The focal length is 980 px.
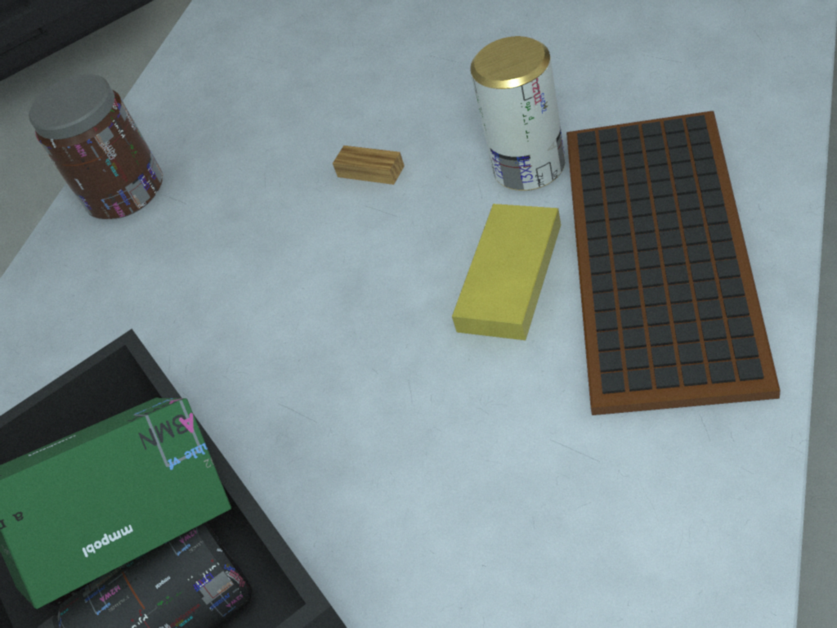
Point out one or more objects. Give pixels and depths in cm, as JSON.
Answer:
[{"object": "block", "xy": [369, 164], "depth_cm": 91.5}]

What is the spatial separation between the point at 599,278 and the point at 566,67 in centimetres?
29.5

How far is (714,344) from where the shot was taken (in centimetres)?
70.8

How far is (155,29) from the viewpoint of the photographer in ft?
7.824

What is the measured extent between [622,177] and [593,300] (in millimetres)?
137

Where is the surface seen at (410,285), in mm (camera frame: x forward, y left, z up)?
(833, 7, 24)

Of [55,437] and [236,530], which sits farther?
[55,437]

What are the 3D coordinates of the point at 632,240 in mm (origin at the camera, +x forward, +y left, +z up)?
(791, -172, 59)

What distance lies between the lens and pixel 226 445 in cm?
77.0

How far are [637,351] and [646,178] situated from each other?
0.593 ft

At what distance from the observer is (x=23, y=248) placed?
0.981m

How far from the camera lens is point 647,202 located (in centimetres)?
81.0

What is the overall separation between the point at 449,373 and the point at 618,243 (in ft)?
0.565

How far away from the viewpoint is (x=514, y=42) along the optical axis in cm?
81.2

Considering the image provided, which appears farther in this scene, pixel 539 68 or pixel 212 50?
pixel 212 50

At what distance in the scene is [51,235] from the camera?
984mm

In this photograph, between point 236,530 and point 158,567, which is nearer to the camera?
point 158,567

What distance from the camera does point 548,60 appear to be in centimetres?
79.2
